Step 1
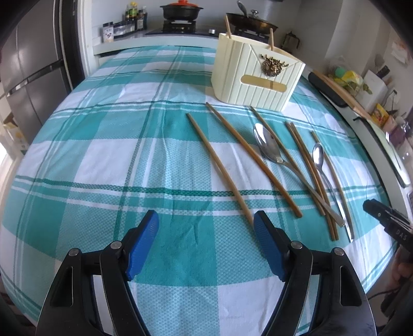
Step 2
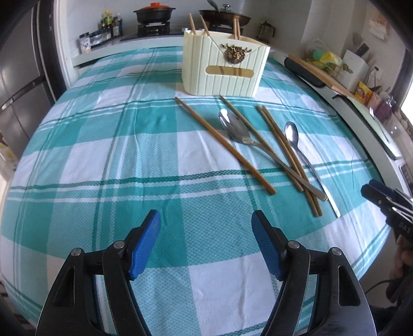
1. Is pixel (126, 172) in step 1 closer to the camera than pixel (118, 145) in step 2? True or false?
True
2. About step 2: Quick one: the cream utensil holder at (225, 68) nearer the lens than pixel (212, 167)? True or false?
False
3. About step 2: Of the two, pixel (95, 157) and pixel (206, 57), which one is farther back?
pixel (206, 57)
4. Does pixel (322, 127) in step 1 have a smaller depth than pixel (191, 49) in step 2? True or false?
False
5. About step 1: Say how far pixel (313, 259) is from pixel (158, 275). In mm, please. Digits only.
121
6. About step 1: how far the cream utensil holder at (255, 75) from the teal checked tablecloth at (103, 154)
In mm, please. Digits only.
270
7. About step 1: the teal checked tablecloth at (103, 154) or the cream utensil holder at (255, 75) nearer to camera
teal checked tablecloth
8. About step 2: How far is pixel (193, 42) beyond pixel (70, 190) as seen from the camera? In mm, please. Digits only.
54
